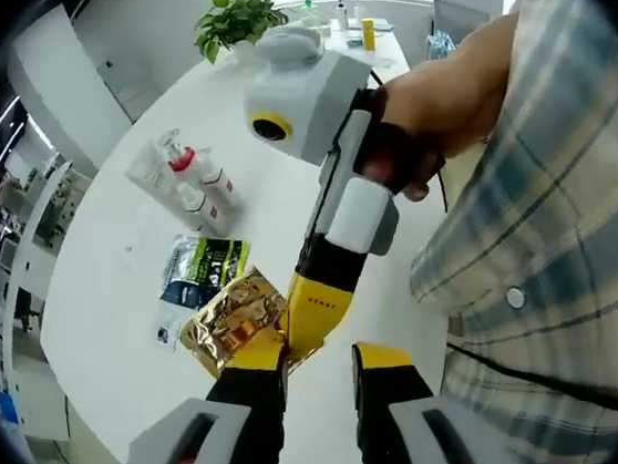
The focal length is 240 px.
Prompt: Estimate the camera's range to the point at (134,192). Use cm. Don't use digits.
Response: Forty-nine centimetres.

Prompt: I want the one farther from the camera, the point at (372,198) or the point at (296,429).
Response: The point at (296,429).

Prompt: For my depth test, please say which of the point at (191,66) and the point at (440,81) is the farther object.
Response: The point at (191,66).

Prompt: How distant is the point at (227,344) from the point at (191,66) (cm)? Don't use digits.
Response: Two hundred ninety centimetres.

